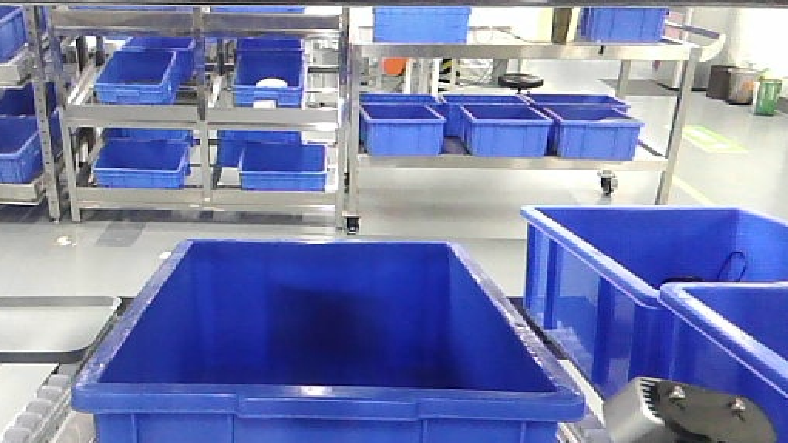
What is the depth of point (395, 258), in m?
0.955
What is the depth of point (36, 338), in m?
1.098
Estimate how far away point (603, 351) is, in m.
0.908
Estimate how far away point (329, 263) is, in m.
0.963
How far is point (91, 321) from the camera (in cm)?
117.4
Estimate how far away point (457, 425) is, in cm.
53.1
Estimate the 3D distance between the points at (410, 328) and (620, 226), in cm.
44.7
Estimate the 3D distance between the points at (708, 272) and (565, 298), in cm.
35.2
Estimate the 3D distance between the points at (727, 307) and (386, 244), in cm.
38.5
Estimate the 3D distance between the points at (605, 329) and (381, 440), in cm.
47.2
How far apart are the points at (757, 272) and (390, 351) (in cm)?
57.4
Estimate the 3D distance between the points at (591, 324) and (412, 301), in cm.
22.1
